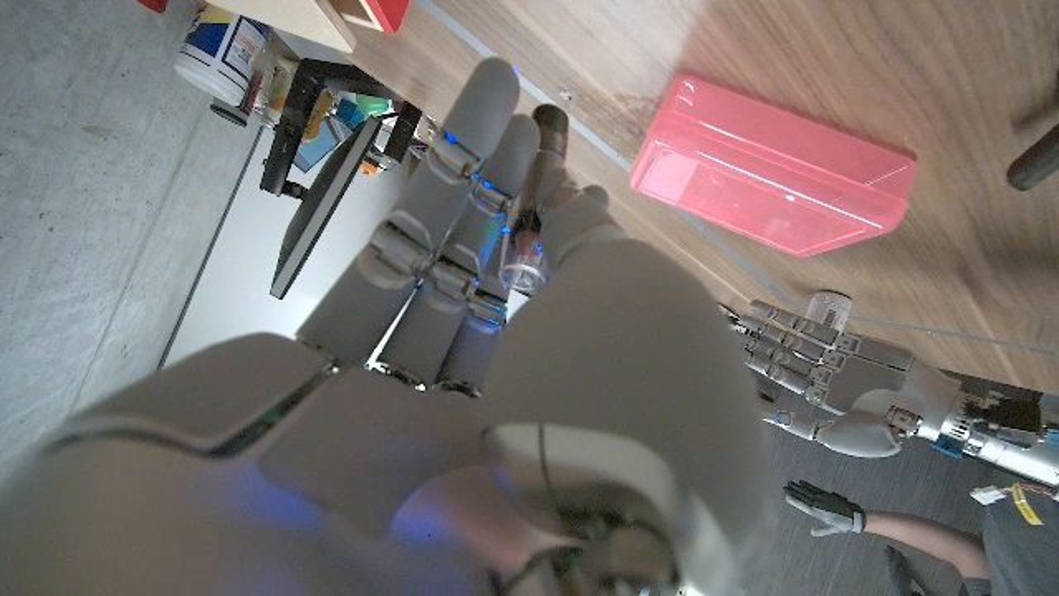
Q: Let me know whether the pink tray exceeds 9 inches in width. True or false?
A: false
